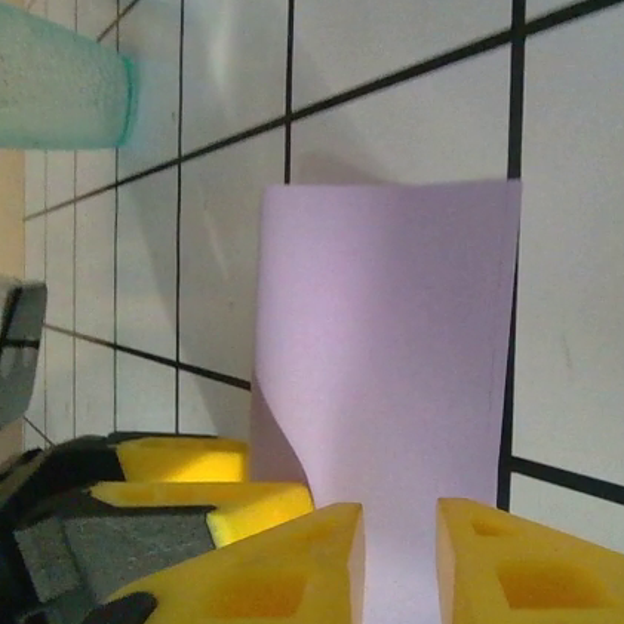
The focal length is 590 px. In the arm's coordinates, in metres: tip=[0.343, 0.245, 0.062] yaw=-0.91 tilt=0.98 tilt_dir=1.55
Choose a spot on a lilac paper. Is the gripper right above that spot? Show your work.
Lilac paper: pixel (383, 294)
Where the gripper would land: (570, 485)
Error right in the image ≈ -0.058 m
Error up in the image ≈ 0.046 m
Image right, in the arm's axes = (cos(yaw), sin(yaw)) = (cos(-0.91), sin(-0.91)) = (0.614, -0.790)
Image up, in the arm's axes = (-sin(yaw), cos(yaw)) = (0.790, 0.614)
Move = error right × image right + error up × image up = -0.058 × (0.614, -0.790) + 0.046 × (0.790, 0.614) = (0.001, 0.074) m
Goal = tip + move = (0.343, 0.245) + (0.001, 0.074) = (0.344, 0.319) m
Distance to move = √(0.001² + 0.074²) = 0.074 m
Lined up (within 0.02 m)? 0.074 ≥ 0.02, so no
